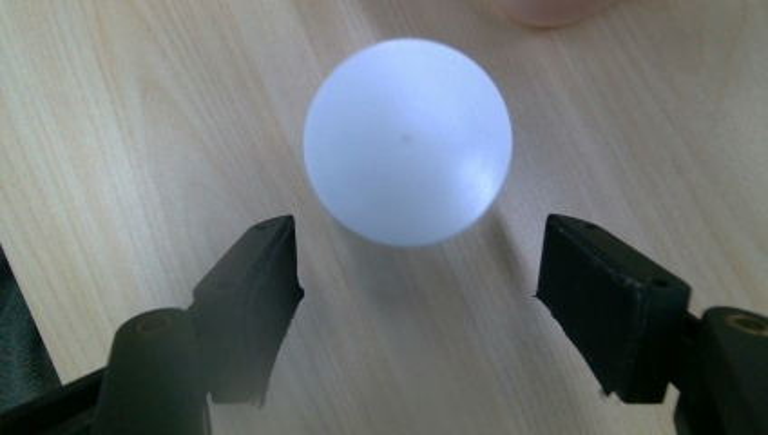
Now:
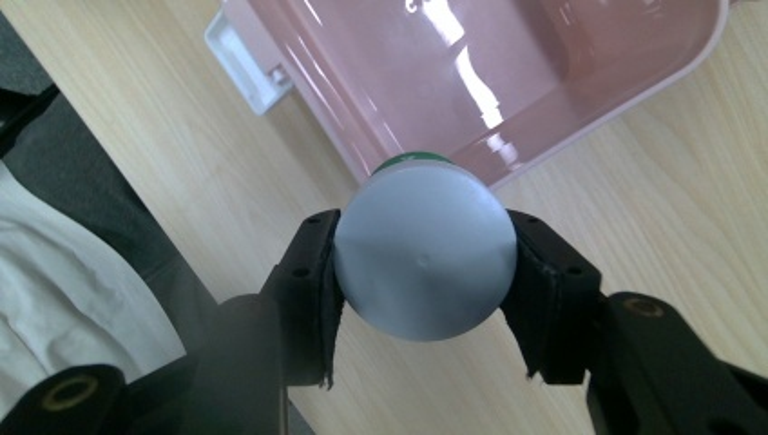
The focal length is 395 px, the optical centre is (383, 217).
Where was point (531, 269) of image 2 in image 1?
on the gripper
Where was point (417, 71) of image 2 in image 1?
out of view
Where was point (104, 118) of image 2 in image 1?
out of view
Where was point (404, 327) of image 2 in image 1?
moved
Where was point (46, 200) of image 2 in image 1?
out of view
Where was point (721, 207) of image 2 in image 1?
out of view
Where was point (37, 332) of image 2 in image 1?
out of view
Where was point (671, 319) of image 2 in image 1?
on the gripper
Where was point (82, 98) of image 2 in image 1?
out of view
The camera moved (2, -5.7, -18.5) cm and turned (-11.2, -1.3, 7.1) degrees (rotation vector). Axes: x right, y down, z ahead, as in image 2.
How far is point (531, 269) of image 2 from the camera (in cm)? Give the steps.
Match in image 1: it moves with the camera, so can't triangulate
Depth by eye ~ 7.9 cm
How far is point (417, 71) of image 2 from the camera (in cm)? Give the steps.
Match in image 1: out of view, so can't triangulate
Depth by eye ~ 27.8 cm
